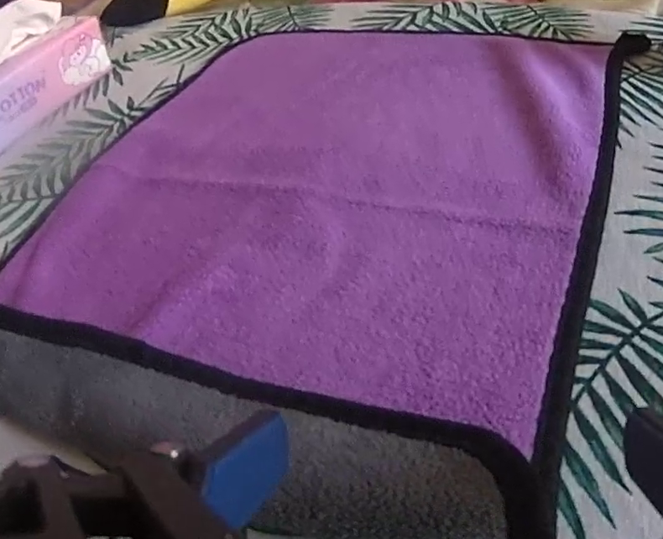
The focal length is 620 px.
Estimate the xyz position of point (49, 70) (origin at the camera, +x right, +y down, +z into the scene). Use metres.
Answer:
(-0.221, -0.147, 0.422)

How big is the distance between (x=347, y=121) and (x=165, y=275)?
0.419 feet

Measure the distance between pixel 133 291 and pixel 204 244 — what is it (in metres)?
0.037

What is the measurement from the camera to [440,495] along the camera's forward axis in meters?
0.149

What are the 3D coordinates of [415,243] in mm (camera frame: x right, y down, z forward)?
(33, -10, 243)

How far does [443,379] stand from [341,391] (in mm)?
33

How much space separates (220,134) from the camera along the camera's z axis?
1.117 feet

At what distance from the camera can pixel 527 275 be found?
0.718 feet

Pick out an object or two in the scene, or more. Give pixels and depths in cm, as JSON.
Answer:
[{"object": "towel", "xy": [330, 232], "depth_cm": 25.7}]

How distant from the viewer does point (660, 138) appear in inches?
10.67

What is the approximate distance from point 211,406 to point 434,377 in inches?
2.87

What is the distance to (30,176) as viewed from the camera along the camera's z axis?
14.53 inches

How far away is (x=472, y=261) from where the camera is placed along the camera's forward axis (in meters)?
0.230

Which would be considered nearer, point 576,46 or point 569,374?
point 569,374

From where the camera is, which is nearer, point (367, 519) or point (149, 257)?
point (367, 519)

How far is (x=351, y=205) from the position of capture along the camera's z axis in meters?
0.268

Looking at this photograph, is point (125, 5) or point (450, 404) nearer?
point (450, 404)

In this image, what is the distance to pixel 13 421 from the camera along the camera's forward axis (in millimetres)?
223
